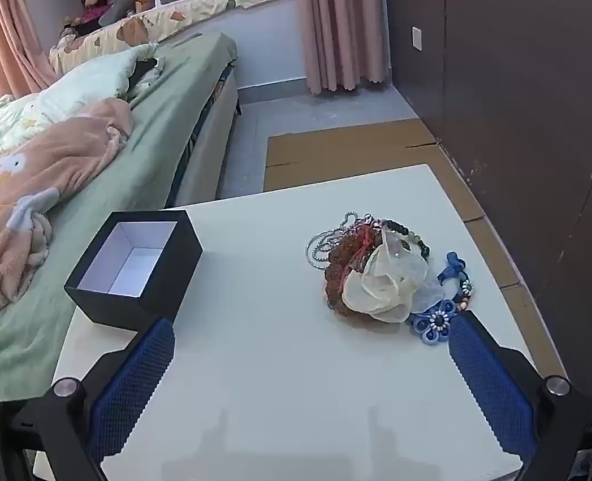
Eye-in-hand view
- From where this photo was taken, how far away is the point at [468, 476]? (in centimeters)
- 18 cm
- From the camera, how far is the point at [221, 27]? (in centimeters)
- 152 cm
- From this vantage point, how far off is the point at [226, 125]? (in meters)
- 1.32 m
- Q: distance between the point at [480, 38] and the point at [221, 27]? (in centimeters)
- 132 cm
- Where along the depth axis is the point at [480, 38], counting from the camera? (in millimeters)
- 732 mm
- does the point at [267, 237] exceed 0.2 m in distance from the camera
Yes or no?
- yes
